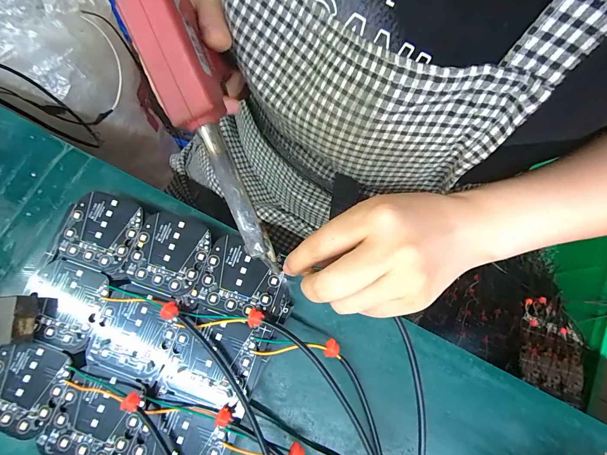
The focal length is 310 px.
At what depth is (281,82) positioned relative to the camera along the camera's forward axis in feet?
0.637

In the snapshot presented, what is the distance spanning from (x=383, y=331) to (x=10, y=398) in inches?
9.67

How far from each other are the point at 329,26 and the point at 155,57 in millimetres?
94

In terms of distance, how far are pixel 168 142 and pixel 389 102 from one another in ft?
2.214

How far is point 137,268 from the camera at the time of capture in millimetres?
212

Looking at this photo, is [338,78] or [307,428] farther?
[307,428]

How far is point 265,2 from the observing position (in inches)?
7.02

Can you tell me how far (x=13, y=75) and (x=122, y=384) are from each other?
1.542 ft

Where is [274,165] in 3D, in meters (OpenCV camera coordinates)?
(-0.031, -0.064, 0.323)

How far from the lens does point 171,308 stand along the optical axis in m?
0.195

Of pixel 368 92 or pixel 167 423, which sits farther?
pixel 167 423

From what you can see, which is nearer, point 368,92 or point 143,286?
point 368,92

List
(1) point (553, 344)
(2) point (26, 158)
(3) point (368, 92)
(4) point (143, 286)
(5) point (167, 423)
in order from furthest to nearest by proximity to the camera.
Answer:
1. (1) point (553, 344)
2. (2) point (26, 158)
3. (4) point (143, 286)
4. (5) point (167, 423)
5. (3) point (368, 92)

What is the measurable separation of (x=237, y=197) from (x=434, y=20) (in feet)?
0.435

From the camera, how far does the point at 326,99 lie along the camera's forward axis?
176mm

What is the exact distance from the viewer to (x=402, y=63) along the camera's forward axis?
14.5 centimetres

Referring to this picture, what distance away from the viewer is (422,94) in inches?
5.90

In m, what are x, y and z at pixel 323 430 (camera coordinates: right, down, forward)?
(0.013, 0.135, 0.206)

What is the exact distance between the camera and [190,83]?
6.39 inches

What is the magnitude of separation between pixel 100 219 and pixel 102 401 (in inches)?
4.76

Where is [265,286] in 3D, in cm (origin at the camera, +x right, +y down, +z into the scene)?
(-2.6, 4.0, 21.1)

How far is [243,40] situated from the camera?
0.190 m

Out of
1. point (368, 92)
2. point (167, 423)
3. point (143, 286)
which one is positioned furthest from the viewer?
point (143, 286)
